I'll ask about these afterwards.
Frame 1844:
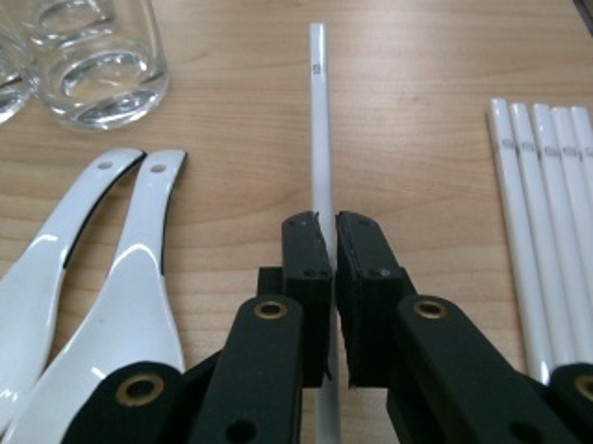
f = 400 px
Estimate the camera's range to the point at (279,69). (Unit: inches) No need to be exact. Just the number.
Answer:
9
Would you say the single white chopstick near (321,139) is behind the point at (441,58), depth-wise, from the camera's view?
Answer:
nope
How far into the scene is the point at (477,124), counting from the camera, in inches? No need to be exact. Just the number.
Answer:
7
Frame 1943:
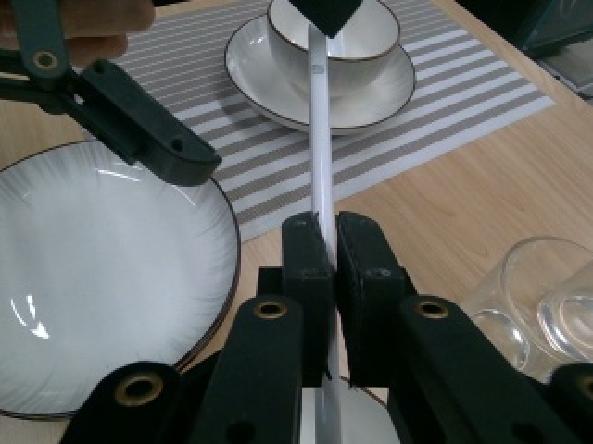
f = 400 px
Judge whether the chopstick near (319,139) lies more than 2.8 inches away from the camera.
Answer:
yep
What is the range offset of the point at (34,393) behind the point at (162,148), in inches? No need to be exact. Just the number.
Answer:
4
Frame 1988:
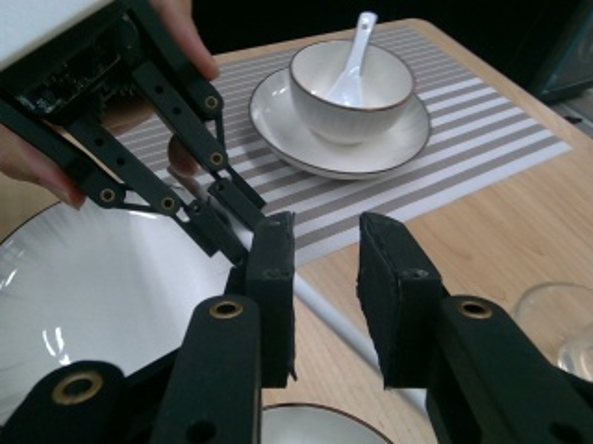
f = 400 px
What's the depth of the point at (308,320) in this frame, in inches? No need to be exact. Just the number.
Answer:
12
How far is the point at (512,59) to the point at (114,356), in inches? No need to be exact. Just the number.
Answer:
58
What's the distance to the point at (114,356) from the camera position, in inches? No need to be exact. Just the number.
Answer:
10
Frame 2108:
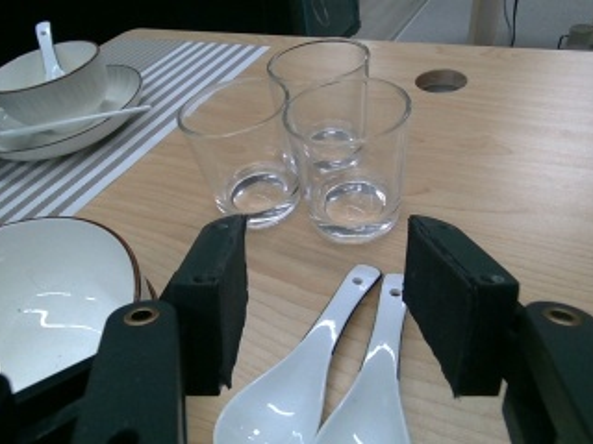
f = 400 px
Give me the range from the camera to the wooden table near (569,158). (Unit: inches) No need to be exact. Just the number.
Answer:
12
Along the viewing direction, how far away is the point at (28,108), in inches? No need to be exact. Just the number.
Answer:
15
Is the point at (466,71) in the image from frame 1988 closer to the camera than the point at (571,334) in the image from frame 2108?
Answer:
nope
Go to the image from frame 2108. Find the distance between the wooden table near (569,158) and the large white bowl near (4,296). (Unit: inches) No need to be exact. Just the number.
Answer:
14
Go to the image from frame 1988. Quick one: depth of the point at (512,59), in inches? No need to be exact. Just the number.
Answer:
52
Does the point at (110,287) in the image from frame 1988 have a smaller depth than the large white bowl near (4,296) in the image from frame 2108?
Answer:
nope
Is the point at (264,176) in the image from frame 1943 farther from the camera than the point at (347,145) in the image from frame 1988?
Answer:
nope
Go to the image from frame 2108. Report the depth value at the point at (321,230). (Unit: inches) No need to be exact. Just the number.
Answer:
11
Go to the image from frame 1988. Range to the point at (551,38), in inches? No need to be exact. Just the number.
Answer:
50
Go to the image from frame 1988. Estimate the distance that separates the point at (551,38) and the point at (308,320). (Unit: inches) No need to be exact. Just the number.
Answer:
56
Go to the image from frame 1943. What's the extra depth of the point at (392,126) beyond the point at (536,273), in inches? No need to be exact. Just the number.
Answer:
5
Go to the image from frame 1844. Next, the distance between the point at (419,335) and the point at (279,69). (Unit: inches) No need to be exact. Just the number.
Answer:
7
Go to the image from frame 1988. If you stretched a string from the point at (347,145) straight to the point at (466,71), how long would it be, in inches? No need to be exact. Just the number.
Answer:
10
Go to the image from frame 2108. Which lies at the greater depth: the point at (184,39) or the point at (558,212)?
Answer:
point at (184,39)
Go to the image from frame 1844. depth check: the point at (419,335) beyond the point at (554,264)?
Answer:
nope
